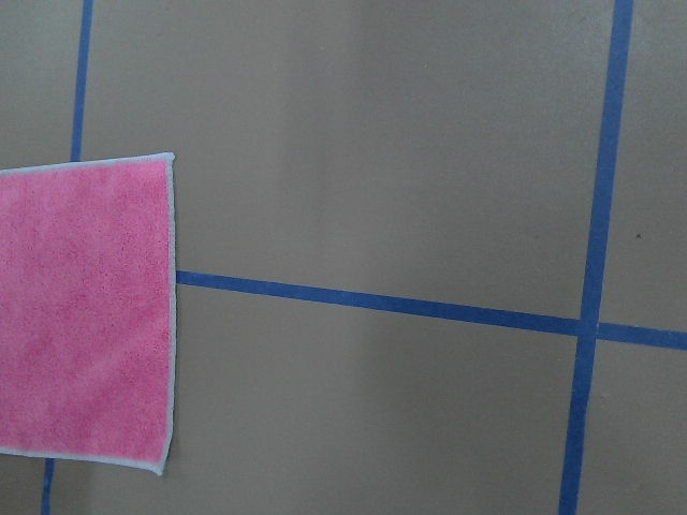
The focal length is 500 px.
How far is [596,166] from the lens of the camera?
29.2 cm

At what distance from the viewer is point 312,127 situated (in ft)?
1.141

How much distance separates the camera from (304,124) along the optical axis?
35.0 cm

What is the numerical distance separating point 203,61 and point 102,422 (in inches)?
11.58

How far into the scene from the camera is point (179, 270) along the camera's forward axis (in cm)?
37.9

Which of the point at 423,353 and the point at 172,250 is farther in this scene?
the point at 172,250

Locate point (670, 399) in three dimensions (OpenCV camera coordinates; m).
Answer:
(0.185, 0.081, 0.279)

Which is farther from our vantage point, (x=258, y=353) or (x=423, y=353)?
(x=258, y=353)

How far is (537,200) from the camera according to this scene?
11.88 inches

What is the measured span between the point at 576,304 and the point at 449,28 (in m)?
0.191

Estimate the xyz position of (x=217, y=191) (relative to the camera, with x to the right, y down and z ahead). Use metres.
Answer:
(-0.095, -0.048, 0.371)

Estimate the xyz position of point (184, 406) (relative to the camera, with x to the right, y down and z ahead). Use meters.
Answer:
(-0.121, 0.114, 0.375)

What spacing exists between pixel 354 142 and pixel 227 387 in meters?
0.200

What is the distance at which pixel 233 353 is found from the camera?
0.364 metres

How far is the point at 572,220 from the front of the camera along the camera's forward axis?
0.295m

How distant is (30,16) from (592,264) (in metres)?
0.491

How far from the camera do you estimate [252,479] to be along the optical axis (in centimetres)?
35.7

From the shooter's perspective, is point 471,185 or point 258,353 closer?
point 471,185

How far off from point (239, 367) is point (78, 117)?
249 mm

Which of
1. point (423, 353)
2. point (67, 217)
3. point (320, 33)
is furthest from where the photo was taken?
point (67, 217)

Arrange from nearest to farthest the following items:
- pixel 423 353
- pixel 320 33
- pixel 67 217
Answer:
pixel 423 353 < pixel 320 33 < pixel 67 217

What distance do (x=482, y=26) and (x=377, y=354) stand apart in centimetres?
22.2

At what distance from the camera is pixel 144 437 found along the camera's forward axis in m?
0.384
